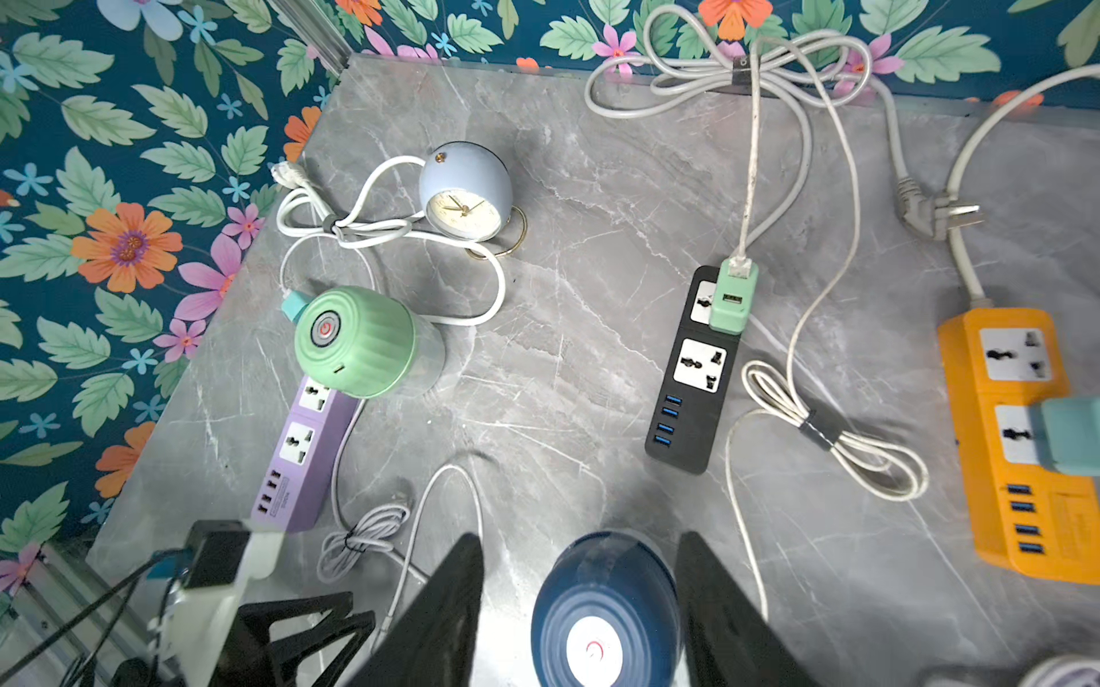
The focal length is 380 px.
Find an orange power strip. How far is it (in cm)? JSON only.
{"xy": [1023, 439], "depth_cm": 24.3}
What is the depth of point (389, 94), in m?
0.55
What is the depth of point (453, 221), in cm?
37.8
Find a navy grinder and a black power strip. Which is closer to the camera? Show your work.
Navy grinder: pixel (604, 612), depth ≈ 20.6 cm
Black power strip: pixel (693, 369), depth ≈ 30.9 cm
Compare the depths: 20.6 < 30.9
Answer: navy grinder
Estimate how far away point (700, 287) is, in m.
0.33
